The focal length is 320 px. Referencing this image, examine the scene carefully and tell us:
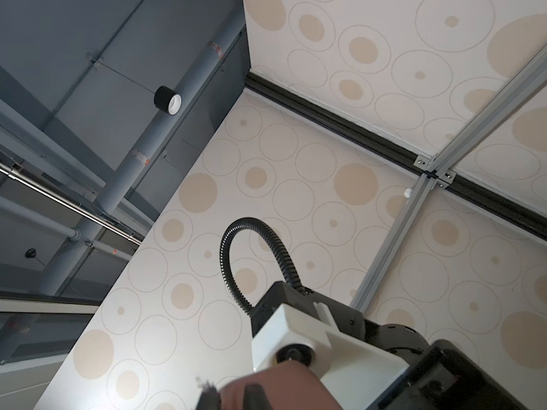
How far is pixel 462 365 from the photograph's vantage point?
0.565 ft

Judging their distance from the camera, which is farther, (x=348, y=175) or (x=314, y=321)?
(x=348, y=175)

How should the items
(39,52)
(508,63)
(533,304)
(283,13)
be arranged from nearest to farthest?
(508,63) → (283,13) → (533,304) → (39,52)

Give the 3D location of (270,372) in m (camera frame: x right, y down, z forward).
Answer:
(-0.002, 0.070, 0.138)

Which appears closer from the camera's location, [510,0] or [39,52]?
[510,0]

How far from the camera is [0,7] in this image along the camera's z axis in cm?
179.5

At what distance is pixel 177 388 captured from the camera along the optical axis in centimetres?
68.0

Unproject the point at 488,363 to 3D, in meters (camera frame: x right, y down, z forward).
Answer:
(0.438, 0.308, 0.702)

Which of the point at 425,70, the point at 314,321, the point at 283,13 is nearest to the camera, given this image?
the point at 314,321

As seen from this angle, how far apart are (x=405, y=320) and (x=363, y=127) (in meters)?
0.435

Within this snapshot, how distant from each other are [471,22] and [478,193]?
15.45 inches

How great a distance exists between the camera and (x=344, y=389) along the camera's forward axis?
0.184 m

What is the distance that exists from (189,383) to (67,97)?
2.612 meters

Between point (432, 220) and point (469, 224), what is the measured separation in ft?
0.261

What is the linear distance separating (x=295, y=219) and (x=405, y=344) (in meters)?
0.552

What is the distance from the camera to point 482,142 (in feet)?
2.253

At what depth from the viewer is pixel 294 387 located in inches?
5.39

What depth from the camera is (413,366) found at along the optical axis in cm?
18.3

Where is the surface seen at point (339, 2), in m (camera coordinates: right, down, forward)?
(0.111, -0.328, 0.591)

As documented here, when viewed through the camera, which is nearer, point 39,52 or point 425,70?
point 425,70

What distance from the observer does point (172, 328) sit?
718mm

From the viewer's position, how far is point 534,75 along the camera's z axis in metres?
0.503

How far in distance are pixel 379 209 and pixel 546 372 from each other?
436 millimetres
